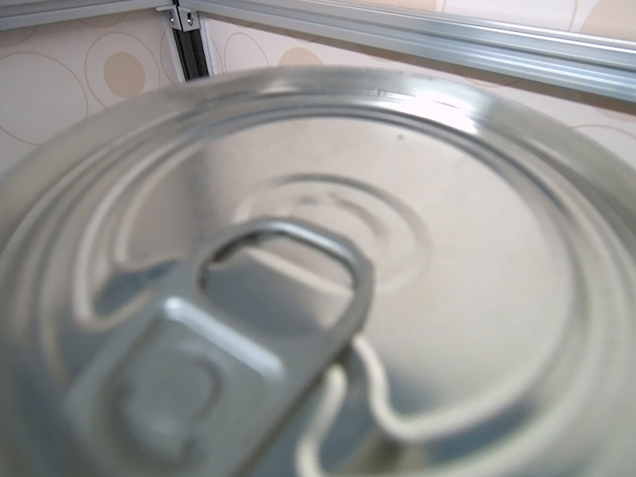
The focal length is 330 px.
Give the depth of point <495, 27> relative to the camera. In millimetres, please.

255

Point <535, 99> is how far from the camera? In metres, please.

0.285

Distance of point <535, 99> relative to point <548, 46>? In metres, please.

0.055

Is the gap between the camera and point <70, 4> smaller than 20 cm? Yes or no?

no

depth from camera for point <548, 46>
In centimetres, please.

23.7

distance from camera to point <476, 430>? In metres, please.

0.065

